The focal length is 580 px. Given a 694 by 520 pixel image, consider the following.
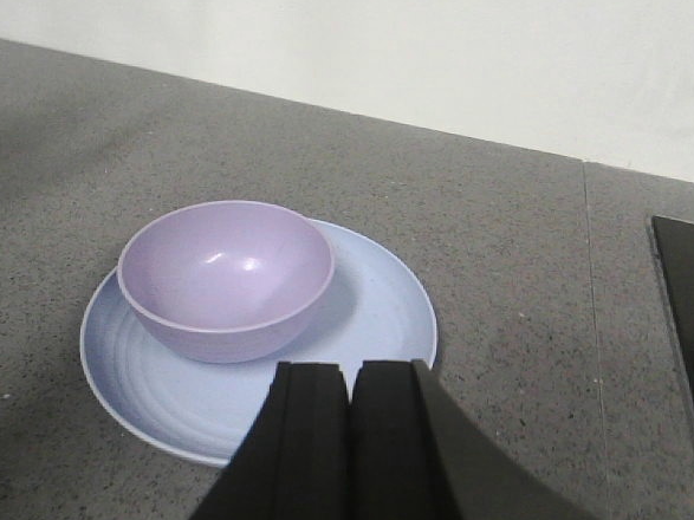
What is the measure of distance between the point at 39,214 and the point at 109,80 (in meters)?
0.290

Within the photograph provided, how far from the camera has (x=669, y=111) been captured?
0.597 meters

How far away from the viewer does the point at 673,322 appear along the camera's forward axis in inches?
17.50

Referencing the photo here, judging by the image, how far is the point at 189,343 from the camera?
0.321 metres

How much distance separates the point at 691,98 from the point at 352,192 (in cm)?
35.1

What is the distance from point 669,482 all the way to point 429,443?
0.316 m

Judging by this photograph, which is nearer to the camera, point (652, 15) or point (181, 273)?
point (181, 273)

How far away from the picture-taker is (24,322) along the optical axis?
388 millimetres

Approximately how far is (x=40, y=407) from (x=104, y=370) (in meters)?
0.042

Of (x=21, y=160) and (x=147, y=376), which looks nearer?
(x=147, y=376)

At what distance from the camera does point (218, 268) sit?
0.417m

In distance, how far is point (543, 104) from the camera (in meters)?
0.629

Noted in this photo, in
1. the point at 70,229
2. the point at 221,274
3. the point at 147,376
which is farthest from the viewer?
the point at 70,229

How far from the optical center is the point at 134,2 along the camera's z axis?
70.5 cm

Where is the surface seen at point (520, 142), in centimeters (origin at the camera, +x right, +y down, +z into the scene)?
(19.5, -13.2, 65.9)

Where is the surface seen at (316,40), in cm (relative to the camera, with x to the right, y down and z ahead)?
(-3.5, -24.9, 66.4)

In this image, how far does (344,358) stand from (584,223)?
0.294 meters

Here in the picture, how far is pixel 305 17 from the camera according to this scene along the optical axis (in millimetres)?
652

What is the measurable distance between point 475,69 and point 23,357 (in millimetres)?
503

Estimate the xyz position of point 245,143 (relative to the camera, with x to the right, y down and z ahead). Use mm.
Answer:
(-107, -123, 616)

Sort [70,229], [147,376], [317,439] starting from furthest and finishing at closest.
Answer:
[70,229]
[147,376]
[317,439]

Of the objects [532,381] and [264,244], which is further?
[264,244]

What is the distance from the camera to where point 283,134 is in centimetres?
64.0
